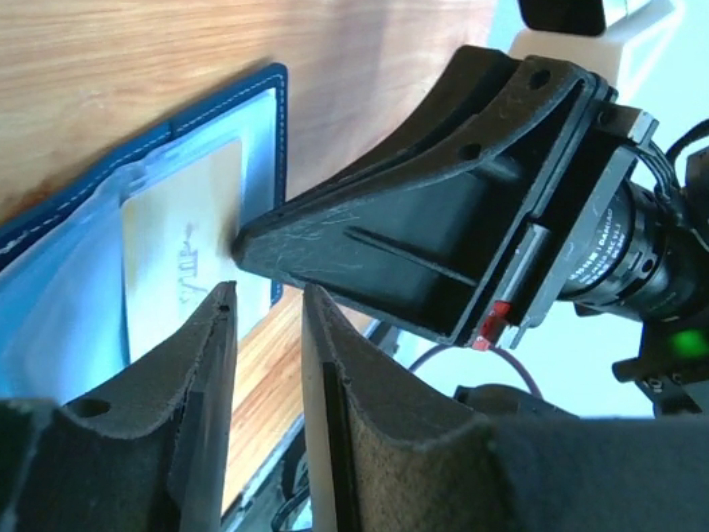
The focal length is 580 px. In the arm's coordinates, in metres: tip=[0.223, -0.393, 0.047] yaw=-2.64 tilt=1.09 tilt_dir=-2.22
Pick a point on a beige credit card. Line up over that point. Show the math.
Beige credit card: at (180, 216)
Spot straight below the gripper: (167, 257)
Error right in the image ≈ 0.008 m
Error up in the image ≈ 0.010 m
Image right, in the arm's axes = (cos(yaw), sin(yaw)) = (cos(-2.64), sin(-2.64)) = (-0.877, -0.481)
Image up, in the arm's axes = (-sin(yaw), cos(yaw)) = (0.481, -0.877)
Move = error right × image right + error up × image up = 0.008 × (-0.877, -0.481) + 0.010 × (0.481, -0.877) = (-0.002, -0.013) m
Goal = tip + move = (0.223, -0.393) + (-0.002, -0.013) = (0.221, -0.406) m
Length of the move = √((-0.002)² + (-0.013)²) = 0.013 m
Already lined up (within 0.02 m)? 0.013 < 0.02, so yes
